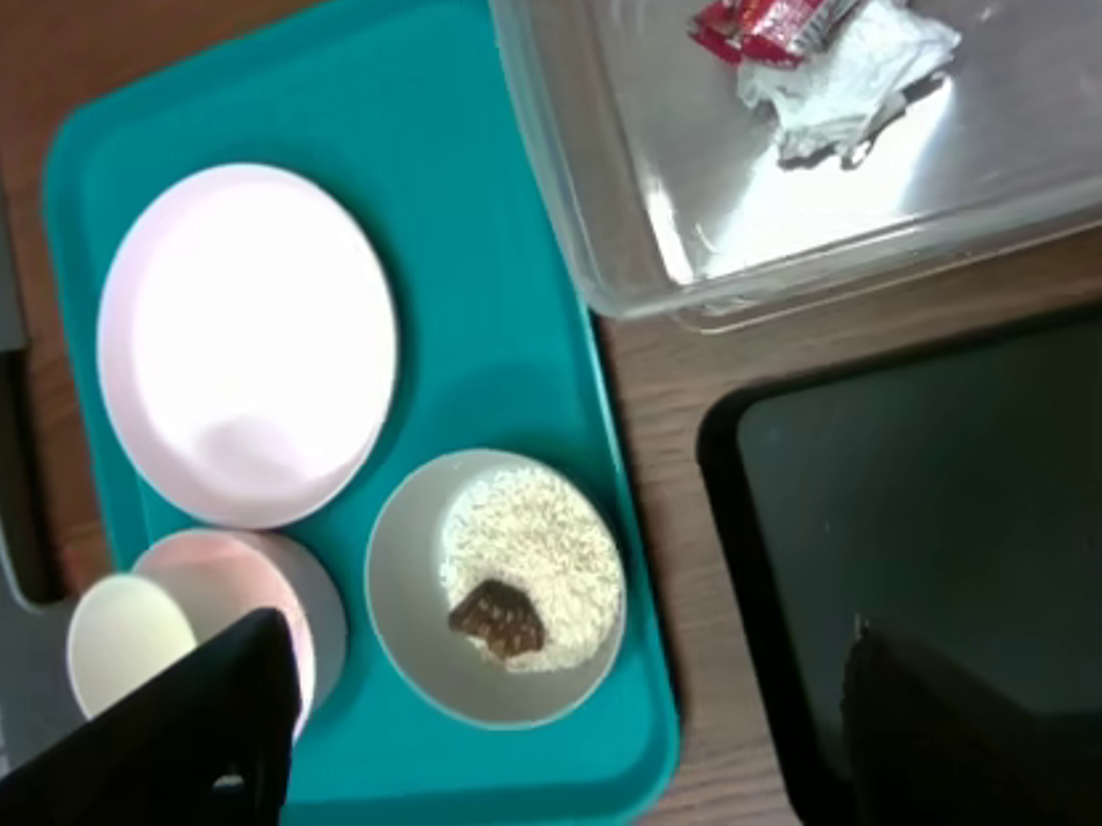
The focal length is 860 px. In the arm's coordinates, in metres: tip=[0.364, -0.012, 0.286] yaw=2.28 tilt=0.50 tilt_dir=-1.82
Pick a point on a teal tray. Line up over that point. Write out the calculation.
Teal tray: at (351, 96)
Where the gripper would land: (774, 410)
Gap right in the image ≈ -0.212 m
Gap up in the image ≈ 0.153 m
Image right, in the arm's axes = (cos(yaw), sin(yaw)) = (cos(2.28), sin(2.28)) = (-0.651, 0.759)
Image up, in the arm's axes = (-sin(yaw), cos(yaw)) = (-0.759, -0.651)
Move = gap right × image right + gap up × image up = -0.212 × (-0.651, 0.759) + 0.153 × (-0.759, -0.651) = (0.022, -0.261) m
New position = tip + move = (0.364, -0.012) + (0.022, -0.261) = (0.386, -0.273) m
Distance to move = √(0.022² + (-0.261)²) = 0.262 m
Lined up before moving (within 0.02 m)? 0.262 ≥ 0.02, so no
